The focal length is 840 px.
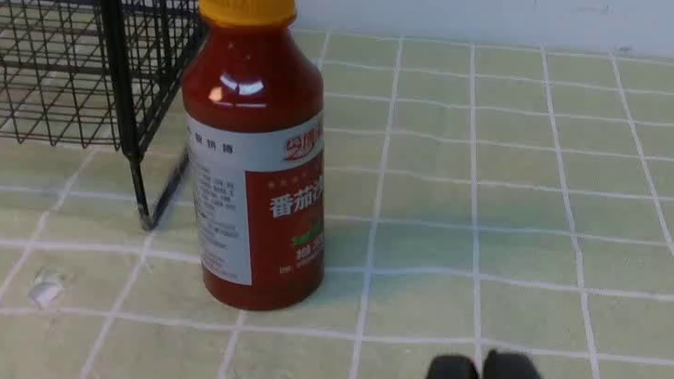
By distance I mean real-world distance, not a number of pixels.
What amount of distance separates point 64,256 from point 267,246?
0.10 m

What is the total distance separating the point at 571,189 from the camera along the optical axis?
1.450 ft

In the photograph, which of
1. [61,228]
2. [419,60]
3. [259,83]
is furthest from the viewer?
[419,60]

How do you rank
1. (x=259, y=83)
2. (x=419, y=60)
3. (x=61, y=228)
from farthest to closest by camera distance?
(x=419, y=60), (x=61, y=228), (x=259, y=83)

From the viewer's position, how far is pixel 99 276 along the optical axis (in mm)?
371

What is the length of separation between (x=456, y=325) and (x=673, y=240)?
0.13 metres

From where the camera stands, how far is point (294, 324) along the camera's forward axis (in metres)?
0.35

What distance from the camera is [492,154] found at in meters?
0.47

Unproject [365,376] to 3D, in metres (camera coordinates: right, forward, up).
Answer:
(0.011, 0.329, -0.073)

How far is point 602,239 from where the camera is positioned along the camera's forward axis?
406 mm

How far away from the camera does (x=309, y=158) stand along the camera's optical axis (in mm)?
328

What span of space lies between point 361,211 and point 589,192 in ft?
0.41

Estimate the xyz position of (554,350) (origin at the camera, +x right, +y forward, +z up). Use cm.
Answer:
(9.0, 34.3, -6.7)

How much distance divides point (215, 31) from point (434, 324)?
149 mm

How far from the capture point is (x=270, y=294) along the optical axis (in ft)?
1.16

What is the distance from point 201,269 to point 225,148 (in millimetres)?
83

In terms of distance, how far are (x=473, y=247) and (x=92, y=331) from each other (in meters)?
0.17

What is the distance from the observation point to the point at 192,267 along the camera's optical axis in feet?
1.24

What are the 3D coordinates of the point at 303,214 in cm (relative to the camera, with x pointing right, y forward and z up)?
(-1.3, 34.0, -1.0)

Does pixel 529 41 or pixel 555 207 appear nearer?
pixel 555 207

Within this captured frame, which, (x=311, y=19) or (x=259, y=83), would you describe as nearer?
(x=259, y=83)

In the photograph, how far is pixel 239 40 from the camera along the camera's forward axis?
298 mm

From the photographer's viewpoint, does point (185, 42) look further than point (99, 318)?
Yes
